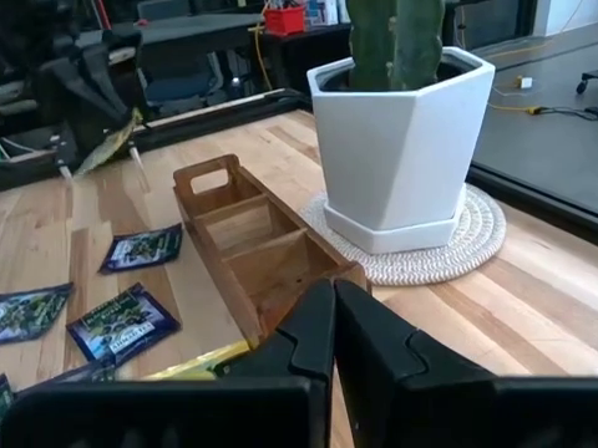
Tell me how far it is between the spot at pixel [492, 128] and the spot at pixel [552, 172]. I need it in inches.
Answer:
29.2 in
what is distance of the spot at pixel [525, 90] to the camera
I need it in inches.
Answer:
138.4 in
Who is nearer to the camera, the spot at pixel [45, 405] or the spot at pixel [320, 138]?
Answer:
the spot at pixel [45, 405]
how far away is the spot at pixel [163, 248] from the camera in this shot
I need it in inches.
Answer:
15.9 in
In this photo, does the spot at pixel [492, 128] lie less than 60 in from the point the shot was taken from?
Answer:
no
